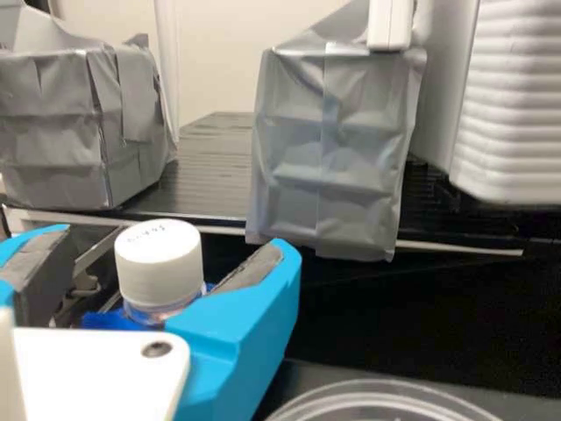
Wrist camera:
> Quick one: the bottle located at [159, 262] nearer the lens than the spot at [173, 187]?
Yes.
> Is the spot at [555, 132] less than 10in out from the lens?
Yes.
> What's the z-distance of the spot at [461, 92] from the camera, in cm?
20.6cm.
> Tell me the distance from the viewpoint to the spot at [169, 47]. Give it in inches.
8.5in.
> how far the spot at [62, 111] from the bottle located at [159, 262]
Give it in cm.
16.3cm.
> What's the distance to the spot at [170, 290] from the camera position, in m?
0.171m.
